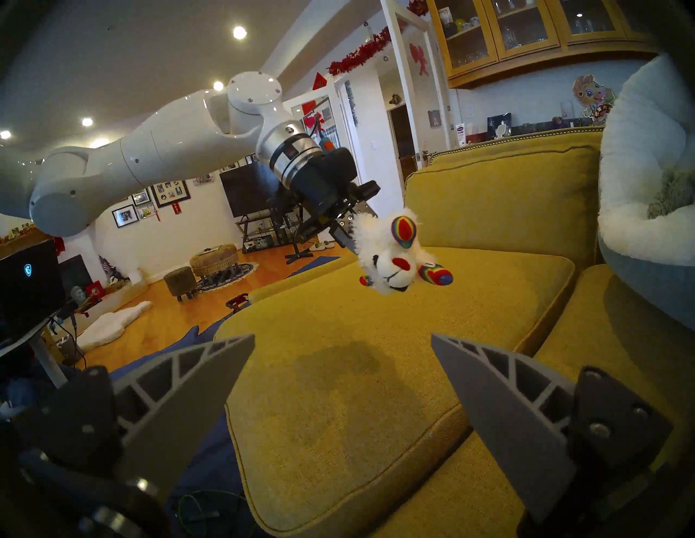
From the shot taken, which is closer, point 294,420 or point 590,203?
point 294,420

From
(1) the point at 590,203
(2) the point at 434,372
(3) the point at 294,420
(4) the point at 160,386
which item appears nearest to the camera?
(4) the point at 160,386

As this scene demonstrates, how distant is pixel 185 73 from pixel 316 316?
13.715ft

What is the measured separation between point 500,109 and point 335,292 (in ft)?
6.912

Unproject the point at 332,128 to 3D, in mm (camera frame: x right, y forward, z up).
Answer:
(-143, 3464, 1866)

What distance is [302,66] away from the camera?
127.31 inches

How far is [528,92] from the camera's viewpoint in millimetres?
1573

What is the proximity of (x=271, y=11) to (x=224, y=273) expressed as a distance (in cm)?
313.7

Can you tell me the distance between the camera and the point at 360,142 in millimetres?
3495

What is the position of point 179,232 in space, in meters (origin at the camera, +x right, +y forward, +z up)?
(-2.930, 4.504, 0.610)

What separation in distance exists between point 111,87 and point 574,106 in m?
4.642

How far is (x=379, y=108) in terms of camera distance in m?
3.281

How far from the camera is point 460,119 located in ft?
6.850

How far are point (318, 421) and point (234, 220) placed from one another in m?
5.258

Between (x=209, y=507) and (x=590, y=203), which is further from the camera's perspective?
(x=209, y=507)

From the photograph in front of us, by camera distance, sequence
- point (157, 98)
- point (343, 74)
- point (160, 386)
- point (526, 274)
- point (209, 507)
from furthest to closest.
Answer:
point (157, 98) → point (343, 74) → point (209, 507) → point (526, 274) → point (160, 386)

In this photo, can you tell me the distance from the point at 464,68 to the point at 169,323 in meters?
3.372

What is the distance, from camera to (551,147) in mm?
579

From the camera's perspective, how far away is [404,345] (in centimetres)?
37.9

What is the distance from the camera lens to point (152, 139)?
12.38 inches

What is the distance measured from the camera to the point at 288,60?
3014mm

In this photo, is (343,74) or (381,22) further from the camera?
(343,74)

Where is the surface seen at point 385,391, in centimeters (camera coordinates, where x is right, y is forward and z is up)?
(5.2, 31.4, -15.2)
